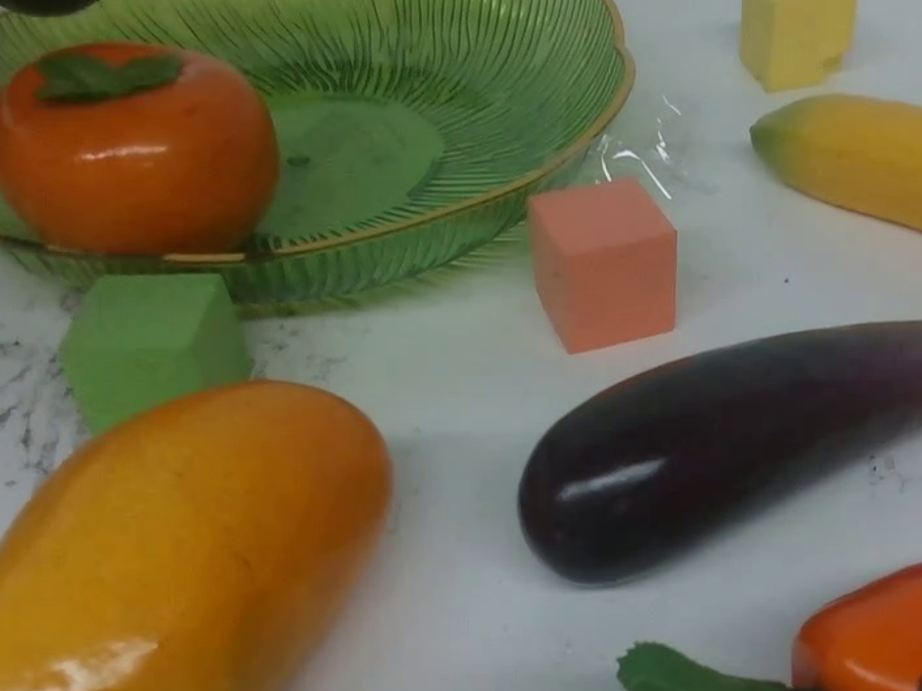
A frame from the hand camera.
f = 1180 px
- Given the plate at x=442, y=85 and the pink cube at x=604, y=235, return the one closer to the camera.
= pink cube
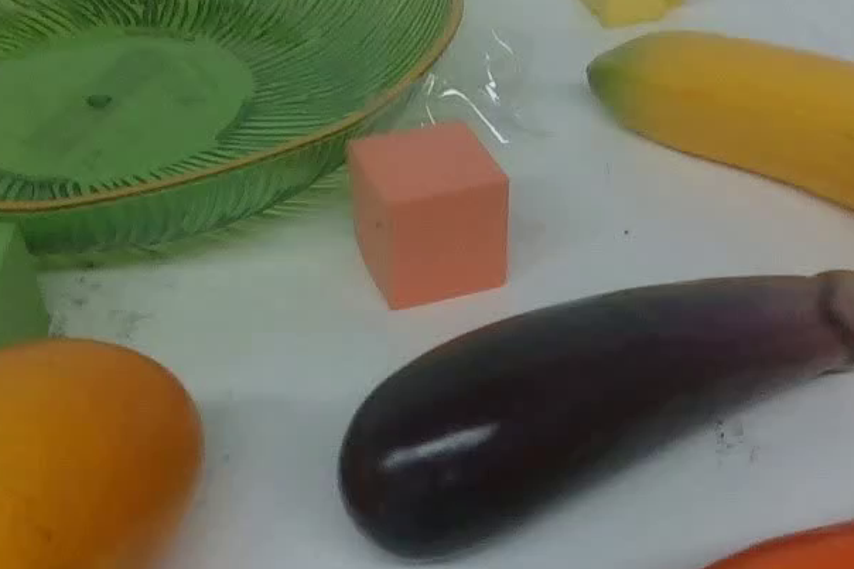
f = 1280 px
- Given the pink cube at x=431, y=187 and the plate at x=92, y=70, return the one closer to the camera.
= pink cube
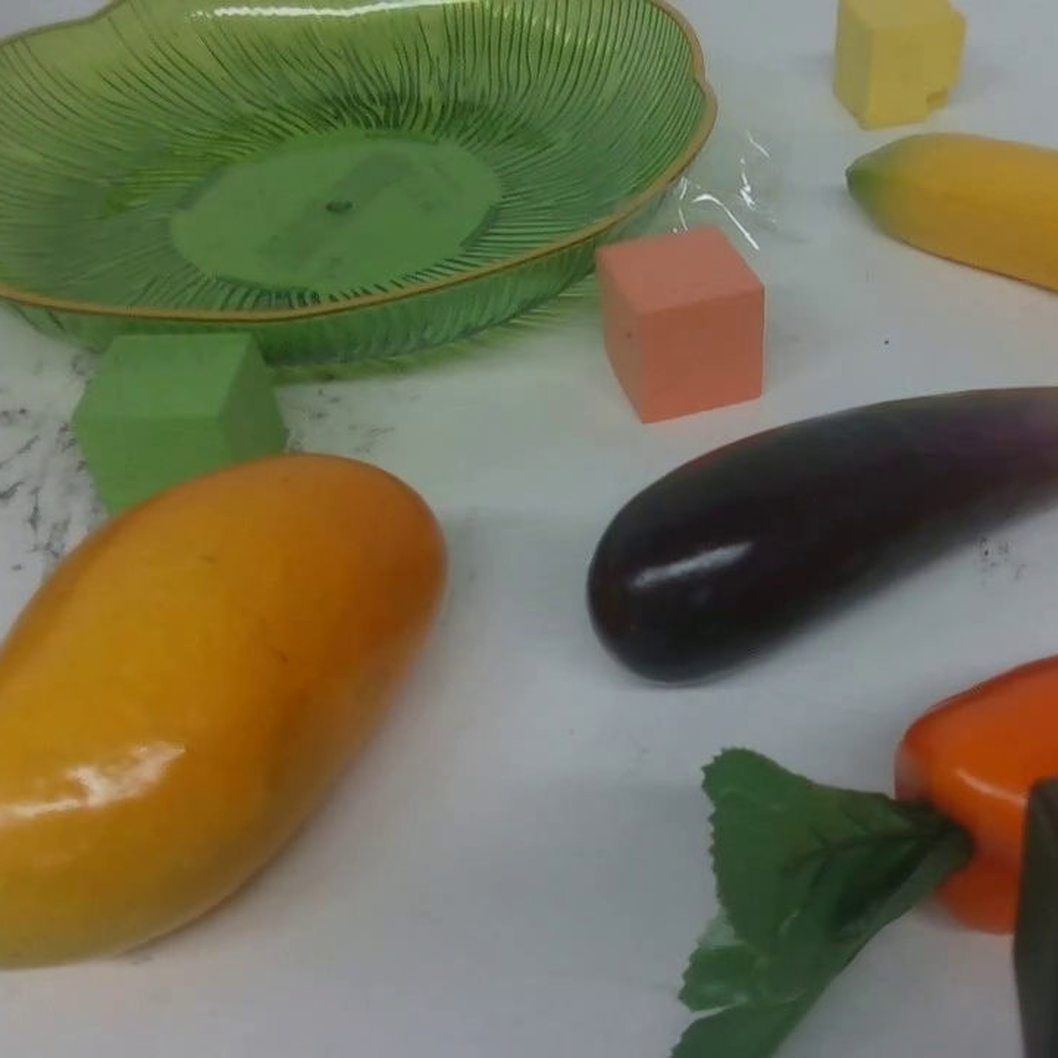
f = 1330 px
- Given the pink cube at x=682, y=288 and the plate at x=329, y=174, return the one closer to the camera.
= pink cube
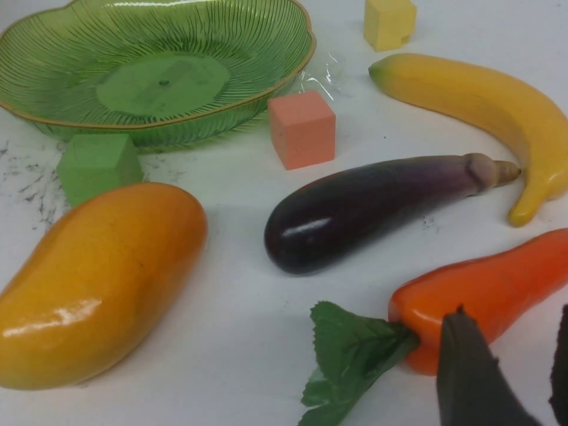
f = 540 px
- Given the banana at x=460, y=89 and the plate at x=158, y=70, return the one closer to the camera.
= banana
